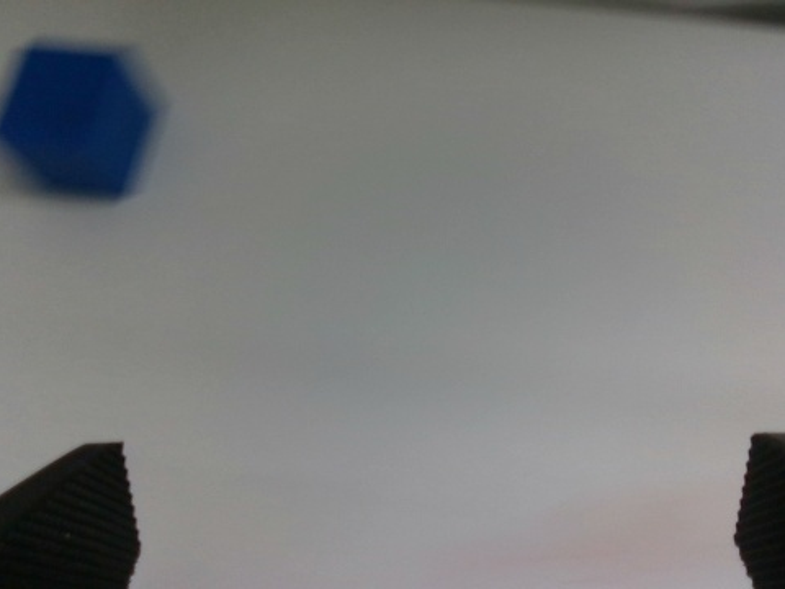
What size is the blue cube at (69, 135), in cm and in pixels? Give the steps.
Real size ≈ 7.3 cm
Endpoints: (52, 190), (96, 49)
Apparent size = √((96 − 52)² + (190 − 49)²) = 148 px
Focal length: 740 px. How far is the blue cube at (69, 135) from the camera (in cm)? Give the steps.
Depth = focal length × real size / apparent size = 740 × 7.3 / 148 = 36.5 cm
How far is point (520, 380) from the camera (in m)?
0.340
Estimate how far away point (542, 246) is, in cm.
35.8
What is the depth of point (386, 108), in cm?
38.2
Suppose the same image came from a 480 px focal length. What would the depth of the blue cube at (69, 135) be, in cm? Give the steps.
Depth = focal length × real size / apparent size = 480 × 7.3 / 148 = 23.7 cm
